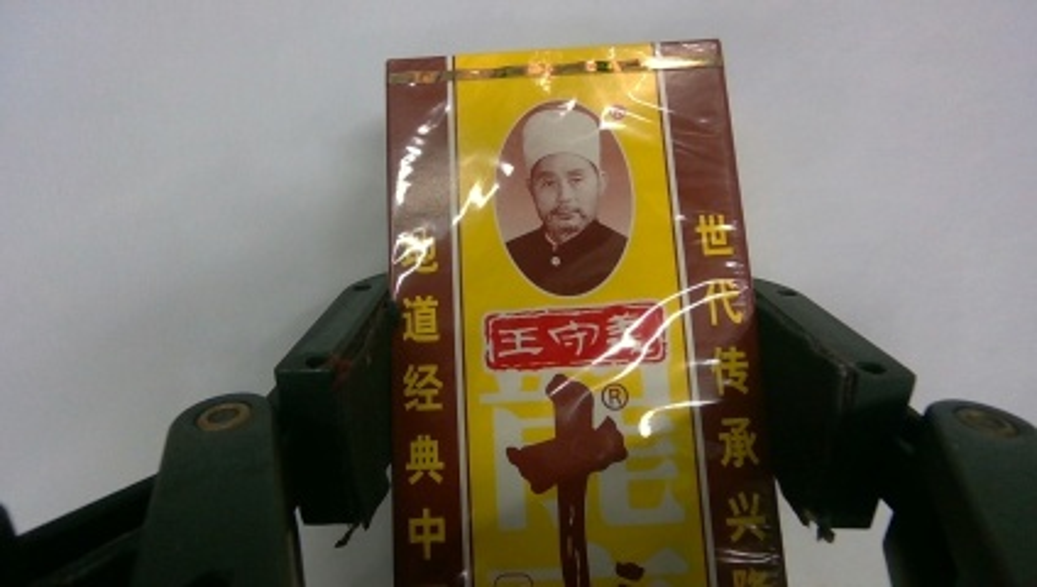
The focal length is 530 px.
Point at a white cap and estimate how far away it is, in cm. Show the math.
Position in the image: (558, 130)
Edges: (524, 138), (597, 138)
Size in pixels = 597 − 524 = 73 px
True size ≈ 1.1 cm
Depth = focal length × true size ÷ size in pixels = 530 × 1.1 ÷ 73 = 8.0 cm
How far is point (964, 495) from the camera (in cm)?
4.8
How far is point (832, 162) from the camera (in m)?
0.110
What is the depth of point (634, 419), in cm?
7.3
